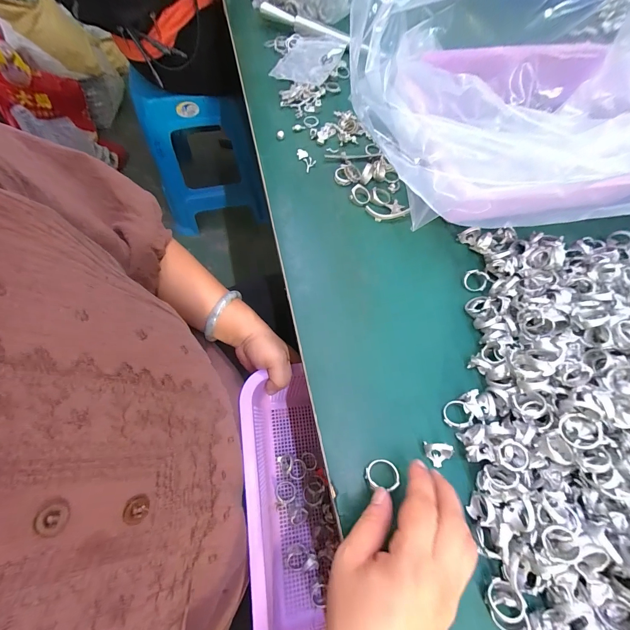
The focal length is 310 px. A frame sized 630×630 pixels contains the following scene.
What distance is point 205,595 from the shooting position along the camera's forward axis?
0.711 feet

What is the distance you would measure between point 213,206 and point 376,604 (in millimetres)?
1123

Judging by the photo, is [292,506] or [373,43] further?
[292,506]

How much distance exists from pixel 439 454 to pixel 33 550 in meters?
0.27

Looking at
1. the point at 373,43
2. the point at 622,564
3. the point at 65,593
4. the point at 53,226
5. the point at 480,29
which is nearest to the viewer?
the point at 65,593

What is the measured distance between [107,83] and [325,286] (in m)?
1.43

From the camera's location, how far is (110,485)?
0.16 metres

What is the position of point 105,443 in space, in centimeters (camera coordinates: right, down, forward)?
(-10.8, 6.6, 15.9)

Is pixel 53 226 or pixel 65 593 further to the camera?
pixel 53 226

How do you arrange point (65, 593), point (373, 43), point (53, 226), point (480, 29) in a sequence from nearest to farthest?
point (65, 593)
point (53, 226)
point (373, 43)
point (480, 29)

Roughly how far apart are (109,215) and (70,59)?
130.1 centimetres

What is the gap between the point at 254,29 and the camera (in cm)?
49.5

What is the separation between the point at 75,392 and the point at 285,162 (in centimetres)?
34.4

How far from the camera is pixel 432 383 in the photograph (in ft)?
0.98

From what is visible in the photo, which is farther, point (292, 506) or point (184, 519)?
point (292, 506)

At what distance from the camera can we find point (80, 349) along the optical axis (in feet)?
0.52

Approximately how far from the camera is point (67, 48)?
1039 millimetres

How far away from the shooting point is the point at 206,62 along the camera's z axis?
0.68 meters

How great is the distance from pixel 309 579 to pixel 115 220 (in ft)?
1.42

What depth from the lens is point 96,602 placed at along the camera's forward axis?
0.14 meters

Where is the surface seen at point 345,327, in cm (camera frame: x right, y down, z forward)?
(3.1, 1.3, 31.8)

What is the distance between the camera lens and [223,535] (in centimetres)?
21.9

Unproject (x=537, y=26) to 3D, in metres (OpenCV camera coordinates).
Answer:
(0.252, -0.327, 0.347)
